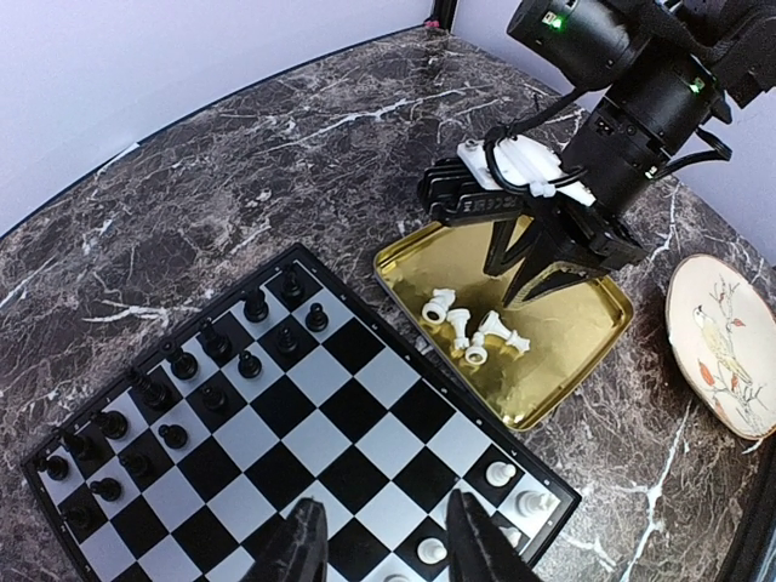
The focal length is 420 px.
Q1. Depth of the board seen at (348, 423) from the viewer?
A1. 252 millimeters

Q2. With a tolerance of 47 millimeters, is the gripper pointed at the board? (Y/N)
A2. N

Q3. If the end effector travels 140 millimeters straight along where it's pointed, does it stop short of the bird-painted plate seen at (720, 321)? (Y/N)
A3. Y

